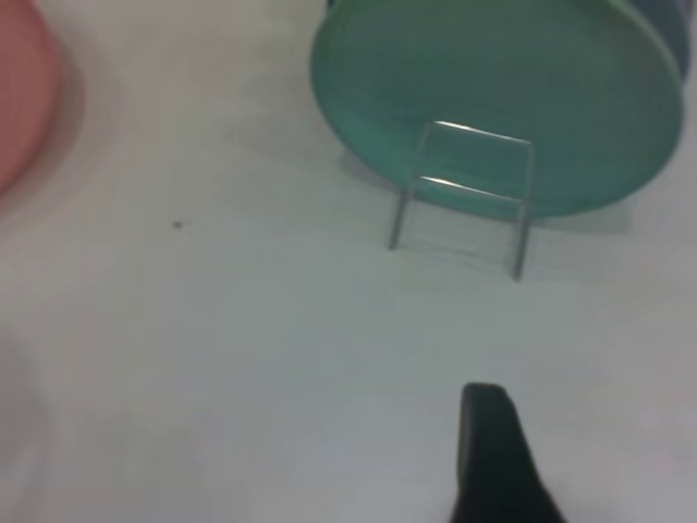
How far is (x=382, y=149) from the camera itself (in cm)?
43.1

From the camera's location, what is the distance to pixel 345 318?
434mm

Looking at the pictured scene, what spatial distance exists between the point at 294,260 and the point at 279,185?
6.0 centimetres

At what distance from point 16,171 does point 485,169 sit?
13.10 inches

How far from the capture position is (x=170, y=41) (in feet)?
1.726

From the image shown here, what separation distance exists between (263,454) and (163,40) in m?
0.330

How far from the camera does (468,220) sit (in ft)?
1.481

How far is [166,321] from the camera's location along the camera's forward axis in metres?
0.444

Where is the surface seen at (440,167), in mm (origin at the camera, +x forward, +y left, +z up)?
(439, -65, 66)

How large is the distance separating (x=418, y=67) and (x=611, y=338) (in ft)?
0.671

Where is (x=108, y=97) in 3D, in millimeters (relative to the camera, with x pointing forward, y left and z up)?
(512, 180, 130)

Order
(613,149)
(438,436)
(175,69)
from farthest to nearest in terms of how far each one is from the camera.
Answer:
1. (175,69)
2. (438,436)
3. (613,149)

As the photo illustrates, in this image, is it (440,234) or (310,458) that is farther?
(440,234)

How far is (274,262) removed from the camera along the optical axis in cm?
45.3

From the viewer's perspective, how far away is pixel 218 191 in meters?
0.476

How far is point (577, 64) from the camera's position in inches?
12.84

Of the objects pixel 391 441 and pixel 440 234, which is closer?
pixel 391 441

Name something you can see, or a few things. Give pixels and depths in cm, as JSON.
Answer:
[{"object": "plate rack", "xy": [463, 195], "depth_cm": 44.5}]
